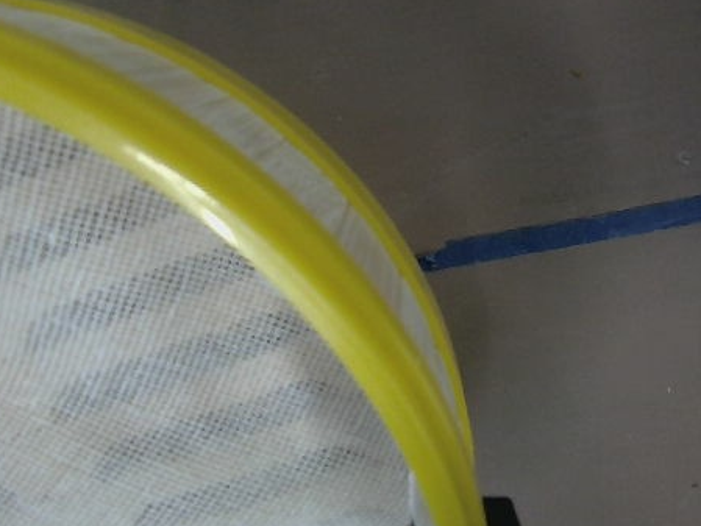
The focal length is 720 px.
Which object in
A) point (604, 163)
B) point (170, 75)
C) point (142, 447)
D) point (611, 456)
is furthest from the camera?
point (611, 456)

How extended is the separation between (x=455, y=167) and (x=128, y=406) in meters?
0.150

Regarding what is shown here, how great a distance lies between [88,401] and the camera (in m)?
0.150

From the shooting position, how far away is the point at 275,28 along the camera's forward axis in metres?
0.253

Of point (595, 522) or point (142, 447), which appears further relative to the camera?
point (595, 522)

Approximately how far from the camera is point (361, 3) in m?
0.250

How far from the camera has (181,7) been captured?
25.3 cm

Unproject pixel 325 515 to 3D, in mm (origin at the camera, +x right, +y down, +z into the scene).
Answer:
(-5, 54, 153)

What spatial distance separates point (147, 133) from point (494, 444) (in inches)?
8.78

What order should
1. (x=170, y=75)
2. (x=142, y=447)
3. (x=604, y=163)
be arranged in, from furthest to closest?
(x=604, y=163) → (x=142, y=447) → (x=170, y=75)

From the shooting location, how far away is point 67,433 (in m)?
0.153

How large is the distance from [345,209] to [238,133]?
2.2cm

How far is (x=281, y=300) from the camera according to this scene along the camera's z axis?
138 mm

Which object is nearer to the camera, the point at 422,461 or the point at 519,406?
the point at 422,461

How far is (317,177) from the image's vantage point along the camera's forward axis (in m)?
0.117

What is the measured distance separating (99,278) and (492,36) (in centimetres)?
16.8

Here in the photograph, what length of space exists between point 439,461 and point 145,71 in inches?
2.73

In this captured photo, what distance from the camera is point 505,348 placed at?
0.885 feet

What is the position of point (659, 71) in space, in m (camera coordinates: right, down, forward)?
(0.109, -0.068, 0.248)

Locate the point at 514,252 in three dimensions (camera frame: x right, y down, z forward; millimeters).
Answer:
(60, -4, 263)

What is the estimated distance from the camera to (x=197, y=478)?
0.508 ft

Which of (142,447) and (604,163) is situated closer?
(142,447)
